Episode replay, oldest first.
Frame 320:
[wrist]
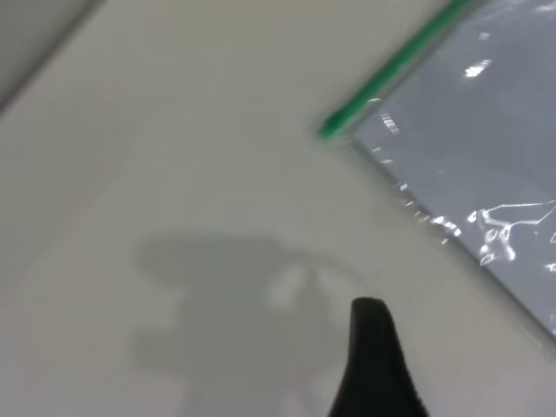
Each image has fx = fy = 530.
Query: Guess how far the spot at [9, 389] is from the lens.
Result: 35.2 cm.
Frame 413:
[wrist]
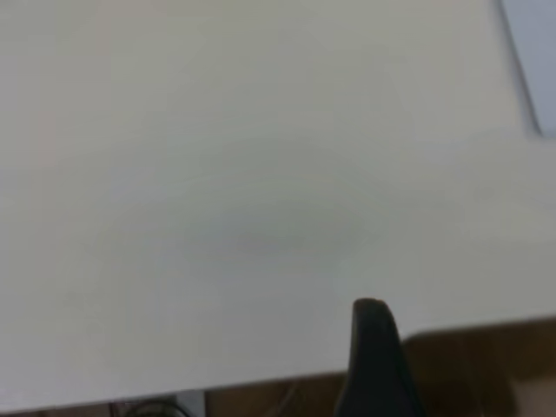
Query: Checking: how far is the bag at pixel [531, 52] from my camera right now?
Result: 57.4 cm.
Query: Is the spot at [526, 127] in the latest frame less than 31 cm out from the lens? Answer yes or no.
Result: No.
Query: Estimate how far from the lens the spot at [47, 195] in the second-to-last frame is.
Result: 36.5 cm.
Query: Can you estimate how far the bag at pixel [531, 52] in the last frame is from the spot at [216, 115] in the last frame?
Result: 34.2 cm.
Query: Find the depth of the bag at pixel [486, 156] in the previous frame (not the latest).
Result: 38.7 cm.
